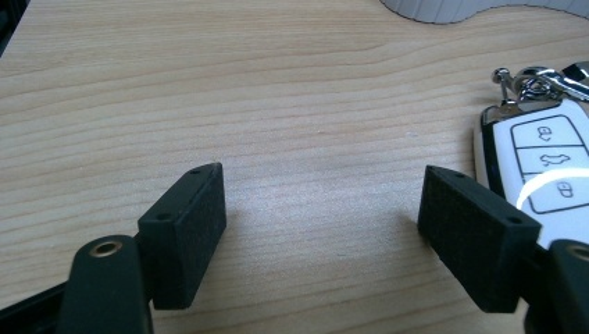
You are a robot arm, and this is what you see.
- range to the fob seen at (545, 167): 13.2 centimeters
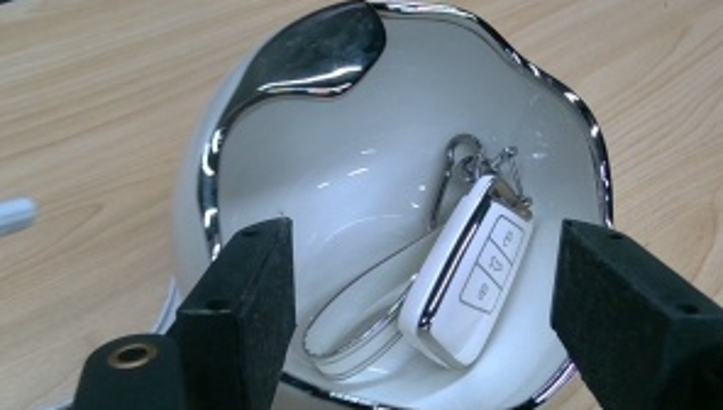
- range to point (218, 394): 7.3 centimeters
